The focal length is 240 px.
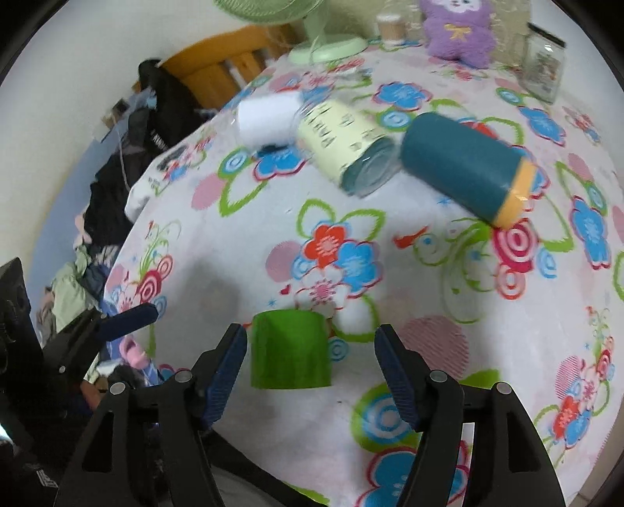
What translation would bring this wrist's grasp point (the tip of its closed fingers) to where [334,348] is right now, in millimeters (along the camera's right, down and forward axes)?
(16, 22, 35)

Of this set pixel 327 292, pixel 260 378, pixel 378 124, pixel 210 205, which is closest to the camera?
pixel 260 378

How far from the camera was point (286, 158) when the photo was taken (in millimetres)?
249

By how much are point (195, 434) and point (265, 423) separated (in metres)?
0.127

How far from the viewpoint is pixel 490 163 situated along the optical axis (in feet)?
0.393

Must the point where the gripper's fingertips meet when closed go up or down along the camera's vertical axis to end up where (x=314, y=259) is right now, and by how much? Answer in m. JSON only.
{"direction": "up", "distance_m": 0.042}

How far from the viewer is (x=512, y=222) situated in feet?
0.402

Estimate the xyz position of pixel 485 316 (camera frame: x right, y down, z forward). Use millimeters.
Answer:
(126, 35, 136)

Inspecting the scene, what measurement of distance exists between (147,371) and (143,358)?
43 mm

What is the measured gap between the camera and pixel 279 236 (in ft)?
0.697

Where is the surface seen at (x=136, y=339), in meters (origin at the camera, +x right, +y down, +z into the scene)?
(-0.211, 0.088, 0.226)

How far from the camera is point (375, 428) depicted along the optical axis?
0.439 ft

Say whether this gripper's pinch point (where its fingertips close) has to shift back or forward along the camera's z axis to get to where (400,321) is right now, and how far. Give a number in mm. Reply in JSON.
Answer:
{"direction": "forward", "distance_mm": 27}

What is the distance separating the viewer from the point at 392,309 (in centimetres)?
16.1

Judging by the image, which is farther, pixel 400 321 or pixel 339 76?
pixel 339 76

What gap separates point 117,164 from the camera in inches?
28.83

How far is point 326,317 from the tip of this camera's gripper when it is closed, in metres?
0.046

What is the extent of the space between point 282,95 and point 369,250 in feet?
0.597

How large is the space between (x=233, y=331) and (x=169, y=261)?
0.199 m

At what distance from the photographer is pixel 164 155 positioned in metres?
0.556

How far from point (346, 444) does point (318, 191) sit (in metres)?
0.214

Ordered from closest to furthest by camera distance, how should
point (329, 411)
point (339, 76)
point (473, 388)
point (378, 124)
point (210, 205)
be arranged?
point (473, 388)
point (329, 411)
point (378, 124)
point (210, 205)
point (339, 76)

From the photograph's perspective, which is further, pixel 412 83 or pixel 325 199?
pixel 412 83

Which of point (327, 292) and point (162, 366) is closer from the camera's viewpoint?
point (327, 292)

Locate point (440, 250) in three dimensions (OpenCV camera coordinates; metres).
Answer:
(0.099, -0.013, 0.164)

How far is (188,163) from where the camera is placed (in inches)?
12.54

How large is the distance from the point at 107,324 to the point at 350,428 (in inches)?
7.78
